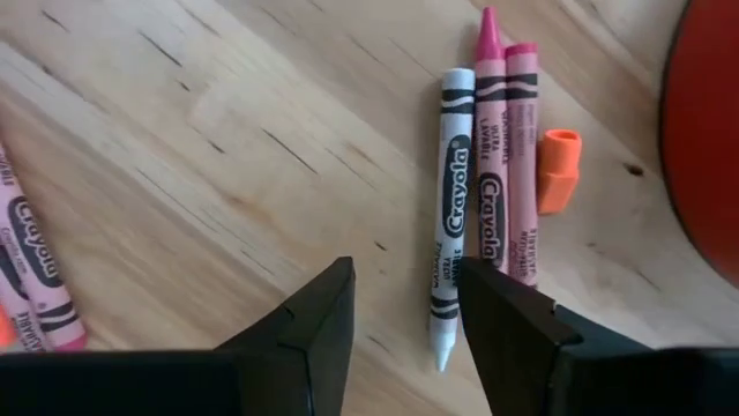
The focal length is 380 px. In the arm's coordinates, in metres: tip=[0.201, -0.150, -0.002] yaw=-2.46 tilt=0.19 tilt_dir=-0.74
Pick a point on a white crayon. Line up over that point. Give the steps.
White crayon: pixel (448, 220)
Where the gripper would land: (410, 261)
Error right in the picture ≈ 0.009 m
Error up in the picture ≈ 0.014 m
Picture right, in the arm's axes = (cos(yaw), sin(yaw)) = (cos(-2.46), sin(-2.46)) = (-0.777, -0.630)
Picture up, in the arm's axes = (-sin(yaw), cos(yaw)) = (0.630, -0.777)
Move = error right × picture right + error up × picture up = 0.009 × (-0.777, -0.630) + 0.014 × (0.630, -0.777) = (0.002, -0.017) m
Goal = tip + move = (0.201, -0.150) + (0.002, -0.017) = (0.203, -0.167) m
Distance to move = √(0.002² + (-0.017)²) = 0.017 m
Already lined up (within 0.02 m)? 0.017 < 0.02, so yes
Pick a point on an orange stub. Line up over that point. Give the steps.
Orange stub: pixel (555, 171)
Where the gripper would land: (410, 261)
Error right in the picture ≈ 0.040 m
Error up in the picture ≈ 0.029 m
Picture right, in the arm's axes = (cos(yaw), sin(yaw)) = (cos(-2.46), sin(-2.46)) = (-0.777, -0.630)
Picture up, in the arm's axes = (-sin(yaw), cos(yaw)) = (0.630, -0.777)
Move = error right × picture right + error up × picture up = 0.040 × (-0.777, -0.630) + 0.029 × (0.630, -0.777) = (-0.013, -0.048) m
Goal = tip + move = (0.201, -0.150) + (-0.013, -0.048) = (0.188, -0.198) m
Distance to move = √((-0.013)² + (-0.048)²) = 0.050 m
Already lined up (within 0.02 m)? 0.050 ≥ 0.02, so no
